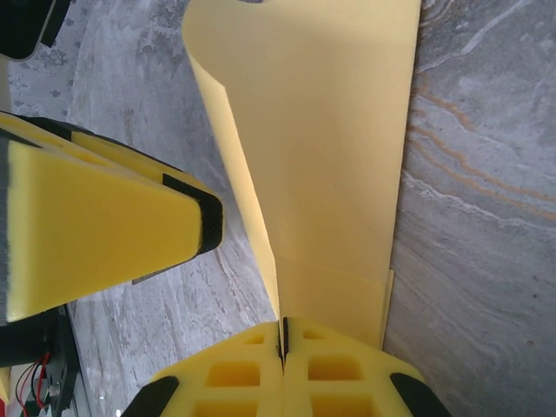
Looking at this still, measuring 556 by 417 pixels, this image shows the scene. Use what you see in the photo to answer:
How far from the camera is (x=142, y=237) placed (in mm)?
78

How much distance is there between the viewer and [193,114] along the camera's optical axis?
0.187 meters

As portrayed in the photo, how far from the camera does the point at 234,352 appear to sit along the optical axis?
0.237 feet

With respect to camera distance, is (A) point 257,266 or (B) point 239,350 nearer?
(B) point 239,350

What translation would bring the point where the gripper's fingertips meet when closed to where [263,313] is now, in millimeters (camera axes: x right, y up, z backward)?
(-7, -3, -31)

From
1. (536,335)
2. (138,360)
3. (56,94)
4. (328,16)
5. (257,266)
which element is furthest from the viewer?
(56,94)

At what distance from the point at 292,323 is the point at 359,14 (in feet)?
0.294

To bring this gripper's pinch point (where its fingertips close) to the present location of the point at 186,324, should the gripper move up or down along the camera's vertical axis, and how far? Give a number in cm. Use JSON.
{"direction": "down", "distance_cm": 2.1}

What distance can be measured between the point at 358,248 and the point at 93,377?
27.9 centimetres

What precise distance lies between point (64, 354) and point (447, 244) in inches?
14.53

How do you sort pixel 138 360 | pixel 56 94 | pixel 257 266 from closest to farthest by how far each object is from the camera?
pixel 257 266 < pixel 138 360 < pixel 56 94

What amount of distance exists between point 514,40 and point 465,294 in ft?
0.184

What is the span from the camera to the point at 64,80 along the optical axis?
54.8cm

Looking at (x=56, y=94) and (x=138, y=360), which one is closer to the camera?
(x=138, y=360)

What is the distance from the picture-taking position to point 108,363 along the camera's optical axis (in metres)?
0.249

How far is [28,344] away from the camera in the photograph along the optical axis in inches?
13.71

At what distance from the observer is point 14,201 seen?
0.215 ft

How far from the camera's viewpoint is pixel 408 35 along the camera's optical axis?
0.089m

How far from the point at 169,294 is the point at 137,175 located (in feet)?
0.380

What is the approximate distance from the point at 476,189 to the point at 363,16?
0.196 ft

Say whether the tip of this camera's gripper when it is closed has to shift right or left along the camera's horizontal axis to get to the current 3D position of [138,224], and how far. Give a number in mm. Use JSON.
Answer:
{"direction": "left", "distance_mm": 33}

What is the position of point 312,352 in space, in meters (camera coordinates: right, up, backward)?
(0.007, -0.030, -0.071)

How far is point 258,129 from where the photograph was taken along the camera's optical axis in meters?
0.112

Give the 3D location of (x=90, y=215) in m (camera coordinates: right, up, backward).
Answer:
(-0.040, -0.001, -0.072)

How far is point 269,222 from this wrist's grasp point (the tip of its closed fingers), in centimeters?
3.4

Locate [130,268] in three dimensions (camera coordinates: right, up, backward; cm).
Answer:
(-3.4, -1.4, -7.7)

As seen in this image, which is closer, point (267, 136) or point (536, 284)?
point (536, 284)
